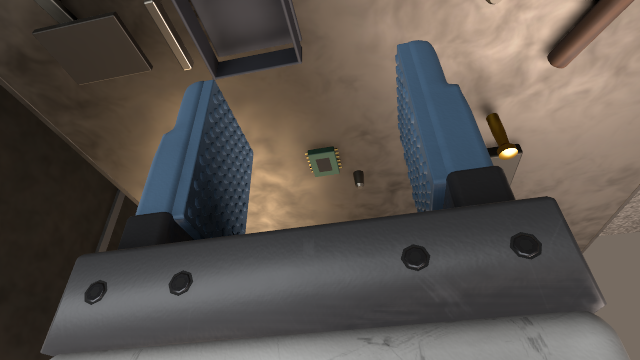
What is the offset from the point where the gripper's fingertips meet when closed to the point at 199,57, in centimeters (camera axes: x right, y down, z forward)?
(-16.8, -14.7, 38.7)

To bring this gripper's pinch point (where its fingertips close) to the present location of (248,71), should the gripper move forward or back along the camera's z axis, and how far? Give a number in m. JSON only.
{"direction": "forward", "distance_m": 0.340}

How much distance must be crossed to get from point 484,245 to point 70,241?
1795 mm

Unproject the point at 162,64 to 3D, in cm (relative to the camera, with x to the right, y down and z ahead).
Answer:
(-22.5, -16.5, 52.3)

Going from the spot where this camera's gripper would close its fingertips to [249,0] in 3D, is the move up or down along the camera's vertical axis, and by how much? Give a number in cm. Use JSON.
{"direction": "up", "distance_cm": 19.2}

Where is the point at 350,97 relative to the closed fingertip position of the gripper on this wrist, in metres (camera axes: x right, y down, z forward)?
(0.050, -0.105, 0.454)

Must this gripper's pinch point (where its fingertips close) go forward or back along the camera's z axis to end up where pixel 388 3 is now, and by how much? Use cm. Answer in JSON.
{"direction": "forward", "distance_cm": 33.3}

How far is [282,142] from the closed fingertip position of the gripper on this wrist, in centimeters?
54.0

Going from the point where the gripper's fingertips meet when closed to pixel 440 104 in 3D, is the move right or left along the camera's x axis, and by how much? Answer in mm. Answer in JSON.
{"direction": "right", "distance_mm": 32}

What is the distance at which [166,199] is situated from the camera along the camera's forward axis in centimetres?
9.0

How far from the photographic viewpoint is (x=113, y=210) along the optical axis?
1723mm

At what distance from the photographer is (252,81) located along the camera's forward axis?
552mm

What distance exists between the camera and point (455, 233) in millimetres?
64

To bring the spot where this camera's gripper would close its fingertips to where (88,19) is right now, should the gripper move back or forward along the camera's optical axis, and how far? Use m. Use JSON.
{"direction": "forward", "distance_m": 0.299}

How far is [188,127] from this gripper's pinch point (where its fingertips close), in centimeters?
4.4

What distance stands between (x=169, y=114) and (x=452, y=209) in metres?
0.609

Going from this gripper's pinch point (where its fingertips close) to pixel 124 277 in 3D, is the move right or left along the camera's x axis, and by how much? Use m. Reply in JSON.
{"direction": "left", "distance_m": 0.036}

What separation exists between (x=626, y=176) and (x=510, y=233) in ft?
3.126

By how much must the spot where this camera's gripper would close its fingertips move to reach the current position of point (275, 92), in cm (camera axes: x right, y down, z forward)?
(-6.7, -11.0, 44.1)

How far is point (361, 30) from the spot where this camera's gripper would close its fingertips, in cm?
40.5
